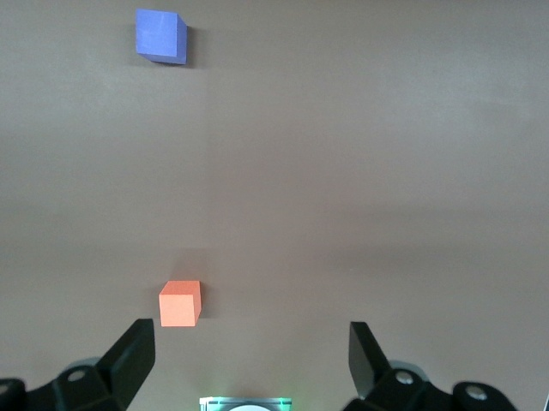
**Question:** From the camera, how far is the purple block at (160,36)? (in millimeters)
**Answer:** 483 millimeters.

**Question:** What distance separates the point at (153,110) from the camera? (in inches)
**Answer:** 22.2 inches.

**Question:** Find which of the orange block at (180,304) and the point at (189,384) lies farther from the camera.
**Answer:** The point at (189,384).

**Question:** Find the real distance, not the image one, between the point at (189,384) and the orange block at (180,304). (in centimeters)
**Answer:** 22.9 centimeters.

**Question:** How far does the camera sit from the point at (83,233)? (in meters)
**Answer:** 0.609 meters.

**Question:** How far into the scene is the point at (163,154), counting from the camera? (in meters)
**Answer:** 0.582 meters.

